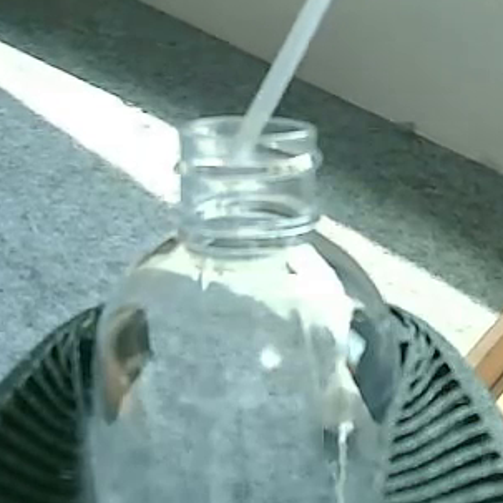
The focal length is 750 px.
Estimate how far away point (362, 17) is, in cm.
52.7
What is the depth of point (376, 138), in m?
0.505
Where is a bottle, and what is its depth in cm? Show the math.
Position in the image: (246, 356)
Opposite edges: (95, 345), (397, 345)
Size in pixels = 397 - 95 = 302 px
True size: about 4.4 cm
Depth = focal length * true size / size in pixels = 750 * 4.4 / 302 = 10.9 cm
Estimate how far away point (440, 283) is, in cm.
37.8
